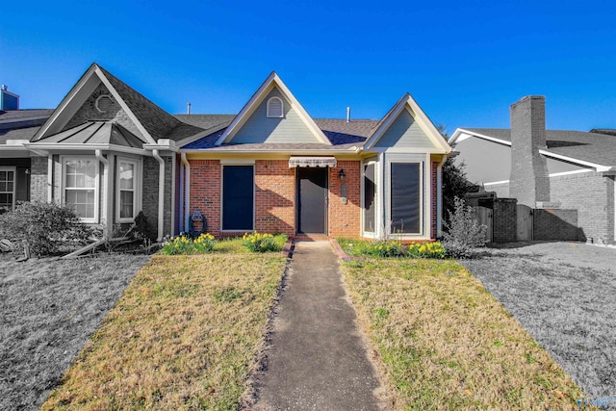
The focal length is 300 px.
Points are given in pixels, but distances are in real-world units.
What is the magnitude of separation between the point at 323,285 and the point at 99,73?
39.9 ft

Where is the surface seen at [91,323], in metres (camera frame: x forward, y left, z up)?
(5.21, 3.80, -2.08)

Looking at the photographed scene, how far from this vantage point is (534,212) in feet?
49.9

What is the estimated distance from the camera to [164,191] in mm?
11625

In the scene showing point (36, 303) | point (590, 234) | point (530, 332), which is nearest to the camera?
point (530, 332)

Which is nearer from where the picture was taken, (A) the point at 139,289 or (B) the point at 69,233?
(A) the point at 139,289

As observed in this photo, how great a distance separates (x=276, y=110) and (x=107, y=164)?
6844 mm

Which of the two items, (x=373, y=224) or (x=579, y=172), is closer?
(x=373, y=224)

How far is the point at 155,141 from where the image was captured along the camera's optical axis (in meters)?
11.9

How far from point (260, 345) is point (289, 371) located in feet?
2.37

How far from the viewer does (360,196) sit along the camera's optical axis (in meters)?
12.4

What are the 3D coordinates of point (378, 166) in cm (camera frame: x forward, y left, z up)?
(1145, -274, 149)

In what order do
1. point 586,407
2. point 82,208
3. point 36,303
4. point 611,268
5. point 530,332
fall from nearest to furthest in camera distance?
point 586,407
point 530,332
point 36,303
point 611,268
point 82,208

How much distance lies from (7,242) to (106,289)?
20.8ft

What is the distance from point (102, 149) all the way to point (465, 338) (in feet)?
39.1

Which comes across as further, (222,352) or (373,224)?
(373,224)

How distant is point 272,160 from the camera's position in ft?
40.4

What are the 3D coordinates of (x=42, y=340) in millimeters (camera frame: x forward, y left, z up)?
(4719, 4228, -2149)

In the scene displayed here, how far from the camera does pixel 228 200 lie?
40.9ft

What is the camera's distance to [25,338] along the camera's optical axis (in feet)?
15.6

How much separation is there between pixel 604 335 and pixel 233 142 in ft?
40.1

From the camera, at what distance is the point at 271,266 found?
8.20m

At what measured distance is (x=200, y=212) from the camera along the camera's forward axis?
12266mm
